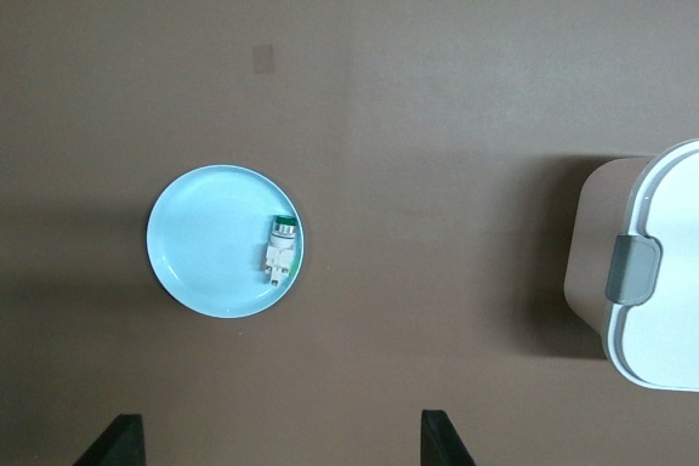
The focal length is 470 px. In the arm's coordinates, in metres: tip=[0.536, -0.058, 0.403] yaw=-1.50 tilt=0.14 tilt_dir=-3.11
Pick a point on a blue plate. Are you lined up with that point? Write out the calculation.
Blue plate: at (211, 219)
Where the gripper would land: (307, 217)
Gap right in the image ≈ -0.114 m
Gap up in the image ≈ 0.001 m
Image right, in the arm's axes = (cos(yaw), sin(yaw)) = (cos(-1.50), sin(-1.50)) = (0.071, -0.997)
Image up, in the arm's axes = (-sin(yaw), cos(yaw)) = (0.997, 0.071)
Move = gap right × image right + gap up × image up = -0.114 × (0.071, -0.997) + 0.001 × (0.997, 0.071) = (-0.007, 0.114) m
Target = tip + move = (0.536, -0.058) + (-0.007, 0.114) = (0.529, 0.056) m
Distance to move = √((-0.007)² + 0.114²) = 0.114 m
Lined up (within 0.02 m)? 0.114 ≥ 0.02, so no
